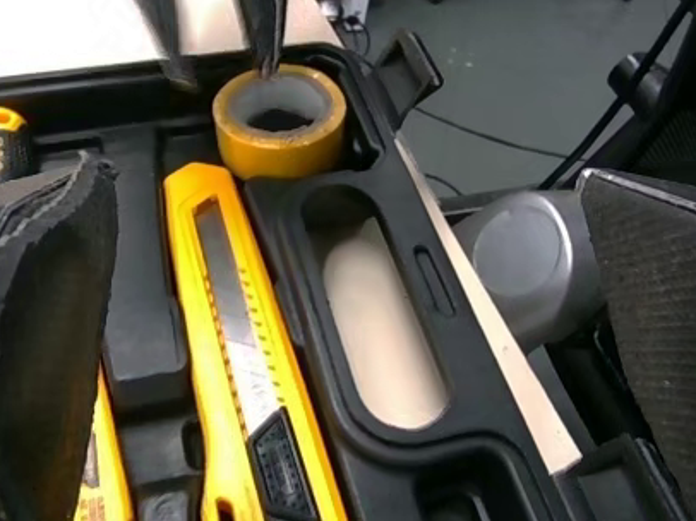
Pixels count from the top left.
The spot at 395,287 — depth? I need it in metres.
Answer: 0.232 m.
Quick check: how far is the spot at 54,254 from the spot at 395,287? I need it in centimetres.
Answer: 17.0 cm.
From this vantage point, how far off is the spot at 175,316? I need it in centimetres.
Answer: 20.7 cm.
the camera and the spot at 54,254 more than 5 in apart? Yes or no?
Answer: No.
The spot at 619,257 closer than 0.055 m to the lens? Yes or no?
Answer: No.
